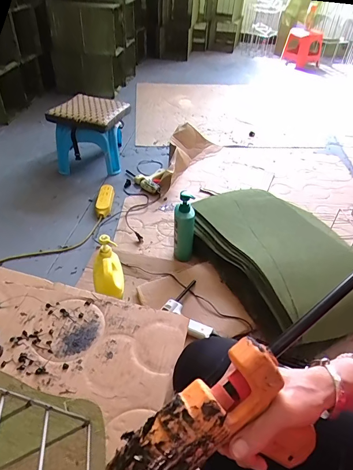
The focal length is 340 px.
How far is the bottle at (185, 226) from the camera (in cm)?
110.6
